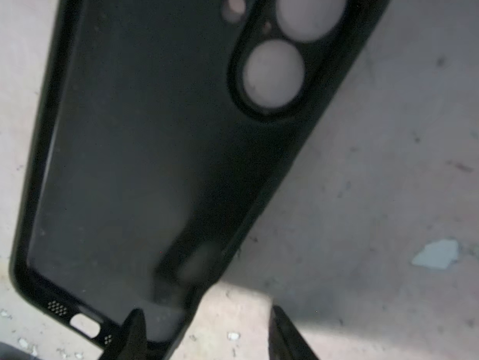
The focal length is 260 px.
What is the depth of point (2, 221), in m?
0.113
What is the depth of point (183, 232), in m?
0.093
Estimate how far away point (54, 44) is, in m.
0.081
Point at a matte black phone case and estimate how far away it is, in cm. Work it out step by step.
Location: (159, 160)
Edge pixels: (40, 104), (296, 154)
Size in pixels = sqrt((296 - 40)^2 + (154 - 104)^2) = 261 px
True size ≈ 8.4 cm
Distance = focal length * true size / size in pixels = 260 * 8.4 / 261 = 8.4 cm
